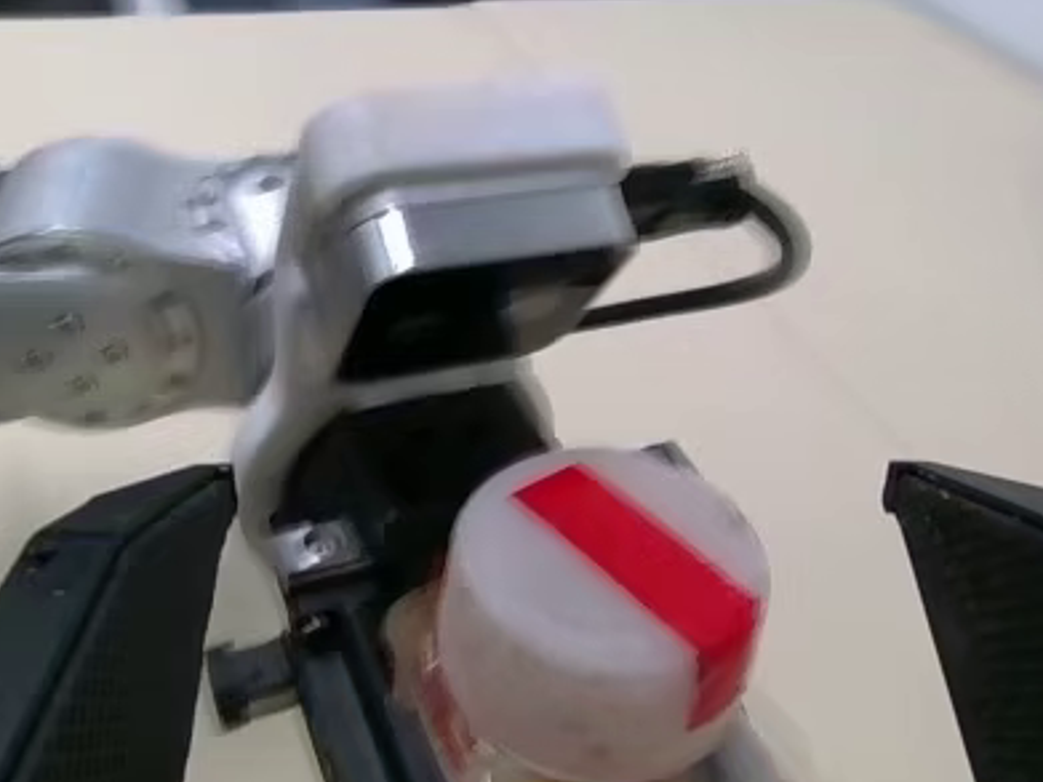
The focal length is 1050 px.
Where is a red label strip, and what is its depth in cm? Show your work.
Location: (716, 615)
Edge pixels: (575, 468), (740, 684)
Apparent size = √((740 - 575)² + (684 - 468)²) = 272 px
Real size ≈ 3.4 cm
Depth = focal length · real size / apparent size = 1050 · 3.4 / 272 = 13.1 cm
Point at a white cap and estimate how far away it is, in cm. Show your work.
Location: (609, 583)
Edge pixels: (573, 781), (628, 452)
Apparent size = √((628 - 573)² + (781 - 452)²) = 334 px
Real size ≈ 4.2 cm
Depth = focal length · real size / apparent size = 1050 · 4.2 / 334 = 13.2 cm
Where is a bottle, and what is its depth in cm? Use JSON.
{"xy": [572, 663], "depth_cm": 11.9}
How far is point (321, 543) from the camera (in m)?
0.18
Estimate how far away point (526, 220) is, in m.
0.15
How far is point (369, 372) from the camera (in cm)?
17.2
